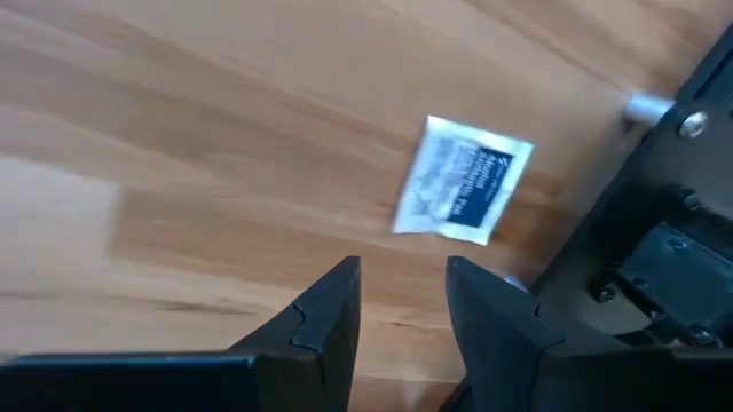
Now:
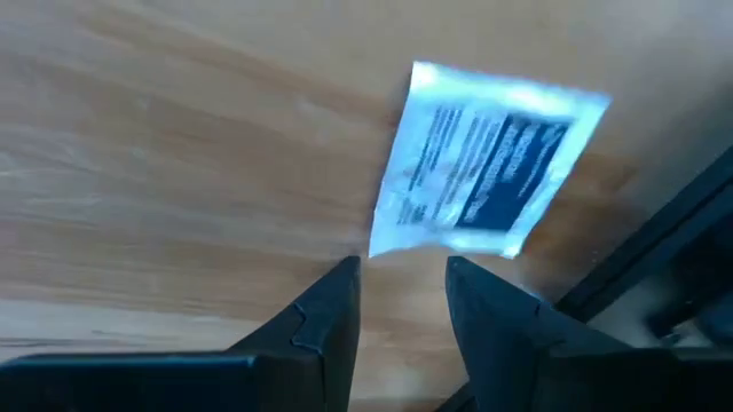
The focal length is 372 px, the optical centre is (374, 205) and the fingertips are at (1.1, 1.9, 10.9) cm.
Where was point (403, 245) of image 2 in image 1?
[415, 230]
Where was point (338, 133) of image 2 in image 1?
[384, 154]
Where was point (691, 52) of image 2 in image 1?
[575, 116]
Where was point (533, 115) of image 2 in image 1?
[493, 149]
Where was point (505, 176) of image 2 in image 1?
[477, 186]
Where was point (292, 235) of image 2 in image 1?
[343, 221]
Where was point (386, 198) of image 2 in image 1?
[407, 196]
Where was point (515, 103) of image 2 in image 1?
[483, 141]
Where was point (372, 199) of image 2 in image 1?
[398, 197]
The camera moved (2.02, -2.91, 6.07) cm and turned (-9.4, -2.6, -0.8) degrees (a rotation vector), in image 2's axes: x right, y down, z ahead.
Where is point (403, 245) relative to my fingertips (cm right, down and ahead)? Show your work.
Match in image 1: (415, 230)
Lens distortion: small
With the camera's turn undone = (415, 230) rotated by (9.4, 2.6, 0.8) degrees = (432, 169)
Shift in y = 169 − 245 = -76 px
Pixels from centre = 169 − 205 = -36 px
Depth = (focal length × move down − pixels from centre × move ahead) ÷ shift = (372 × (-2.91) − (-36) × 6.07) ÷ (-76) = (-1082.52 − (-218.52)) ÷ (-76) = -864 ÷ (-76) = 11.4 cm
Right of the camera = (x − centre x) × depth ÷ focal length = (403 − 374) × 11.4 ÷ 372 = 0.9 cm
Down from the camera = (y − centre y) × depth ÷ focal length = (245 − 205) × 11.4 ÷ 372 = 1.2 cm
From the fingertips = (right, down, depth) − fingertips = (0.9, 1.2, 11.4) − (1.1, 1.9, 10.9) = (-0.2, -0.7, 0.5) cm
Between the fingers? maybe
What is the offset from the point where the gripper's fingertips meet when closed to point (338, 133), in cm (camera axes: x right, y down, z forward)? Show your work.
Match in image 1: (384, 154)
Lens distortion: small
With the camera's turn undone = (384, 154) rotated by (9.4, 2.6, 0.8) degrees = (403, 90)
Shift in x = 403 − 338 = 65 px
Pixels from centre = 403 − 374 = 29 px
Depth = (focal length × move right − pixels from centre × move ahead) ÷ shift = (372 × 2.02 − 29 × 6.07) ÷ 65 = (751.44 − 176.03) ÷ 65 = 575.41 ÷ 65 = 8.9 cm
Right of the camera = (x − centre x) × depth ÷ focal length = (338 − 374) × 8.9 ÷ 372 = -0.9 cm
Down from the camera = (y − centre y) × depth ÷ focal length = (133 − 205) × 8.9 ÷ 372 = -1.7 cm
From the fingertips = (right, down, depth) − fingertips = (-0.9, -1.7, 8.9) − (1.1, 1.9, 10.9) = (-2.0, -3.6, -2.0) cm
Between the fingers? no
